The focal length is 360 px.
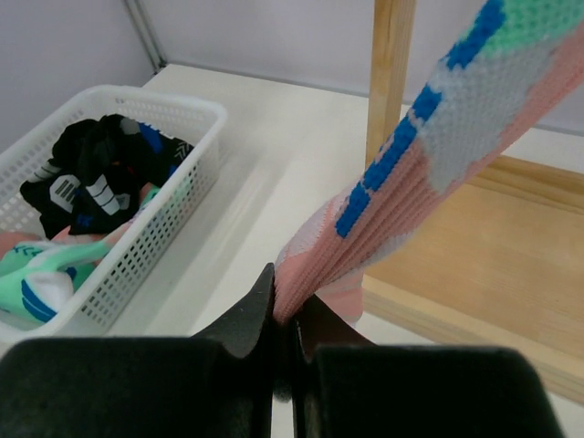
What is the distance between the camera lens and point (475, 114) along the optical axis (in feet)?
0.203

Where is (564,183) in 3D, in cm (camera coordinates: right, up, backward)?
(31.2, 4.4, -40.5)

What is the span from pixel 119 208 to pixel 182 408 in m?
0.446

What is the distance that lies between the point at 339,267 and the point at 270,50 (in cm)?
67.2

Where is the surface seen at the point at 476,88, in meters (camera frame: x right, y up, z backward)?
(0.030, 0.022, -0.057)

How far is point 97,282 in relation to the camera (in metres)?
0.326

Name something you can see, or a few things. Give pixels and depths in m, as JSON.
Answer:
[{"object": "basket", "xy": [196, 114], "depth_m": 0.487}, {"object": "pink sock", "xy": [410, 155], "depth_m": 0.064}]

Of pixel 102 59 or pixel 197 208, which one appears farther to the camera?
pixel 102 59

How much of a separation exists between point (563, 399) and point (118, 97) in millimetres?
646

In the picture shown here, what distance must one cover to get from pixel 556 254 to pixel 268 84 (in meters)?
0.533

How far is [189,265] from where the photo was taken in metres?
0.449

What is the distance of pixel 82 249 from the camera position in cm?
33.4

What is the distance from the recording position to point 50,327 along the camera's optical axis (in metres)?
0.302

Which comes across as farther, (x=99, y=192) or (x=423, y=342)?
(x=99, y=192)

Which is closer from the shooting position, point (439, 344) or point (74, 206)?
point (439, 344)

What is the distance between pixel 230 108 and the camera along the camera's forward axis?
648 mm

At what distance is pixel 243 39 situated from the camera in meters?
0.680

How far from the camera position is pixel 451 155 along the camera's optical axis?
6.9 centimetres
